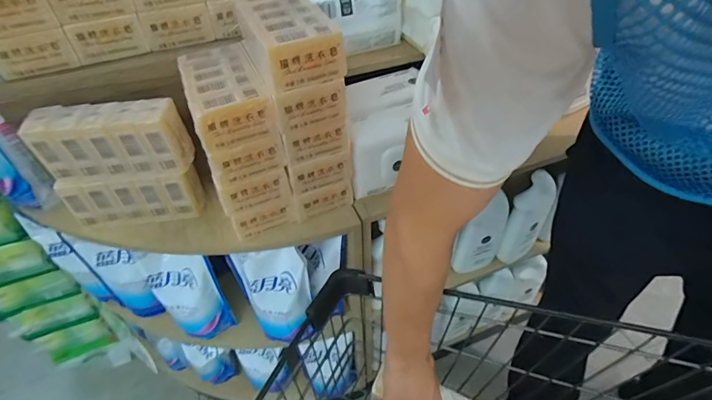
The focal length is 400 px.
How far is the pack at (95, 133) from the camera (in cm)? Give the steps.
Endpoints: (25, 144), (188, 131)
Physical size: about 21.2 cm
Apparent size = sqrt((188 - 25)^2 + (144 - 131)^2) = 164 px
Distance = focal length * physical size / apparent size = 400 * 21.2 / 164 = 51.7 cm
